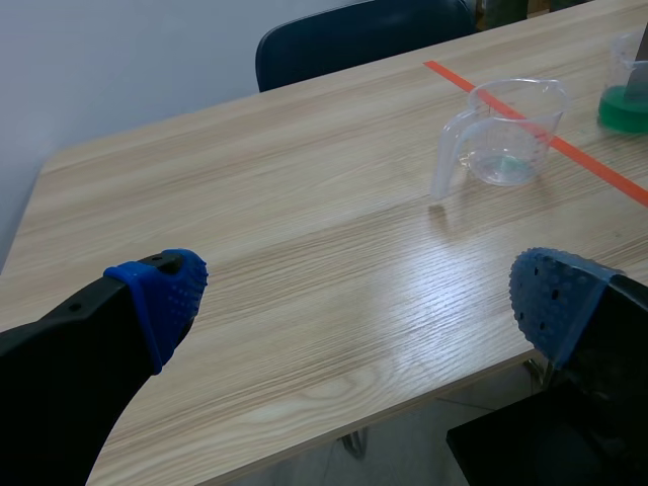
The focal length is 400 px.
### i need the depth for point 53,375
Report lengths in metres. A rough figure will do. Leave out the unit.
0.07

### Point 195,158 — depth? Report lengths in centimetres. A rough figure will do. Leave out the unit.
56

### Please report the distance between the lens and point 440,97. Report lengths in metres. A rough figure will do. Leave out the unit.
0.59

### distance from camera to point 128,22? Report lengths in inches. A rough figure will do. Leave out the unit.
27

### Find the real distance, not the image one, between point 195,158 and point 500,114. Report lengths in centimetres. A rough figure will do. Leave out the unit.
40

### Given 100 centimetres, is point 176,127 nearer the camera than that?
Yes.

